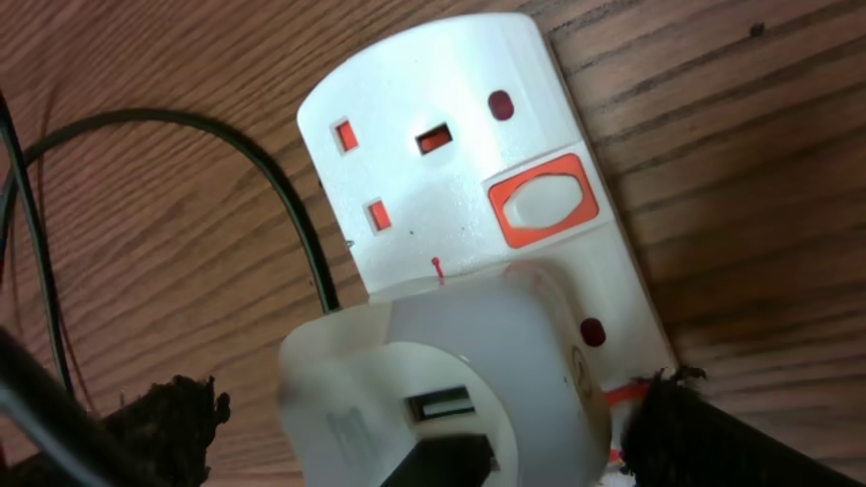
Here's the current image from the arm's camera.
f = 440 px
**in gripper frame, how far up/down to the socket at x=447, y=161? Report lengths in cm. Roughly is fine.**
5 cm up.

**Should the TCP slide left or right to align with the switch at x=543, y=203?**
Right.

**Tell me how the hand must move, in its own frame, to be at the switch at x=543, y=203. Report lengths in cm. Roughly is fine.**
3 cm right, then 4 cm up, then 2 cm forward.

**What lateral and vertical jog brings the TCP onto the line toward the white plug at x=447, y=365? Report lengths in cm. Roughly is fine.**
0 cm right, then 2 cm up.

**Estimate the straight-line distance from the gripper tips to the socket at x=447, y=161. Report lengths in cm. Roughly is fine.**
5 cm.

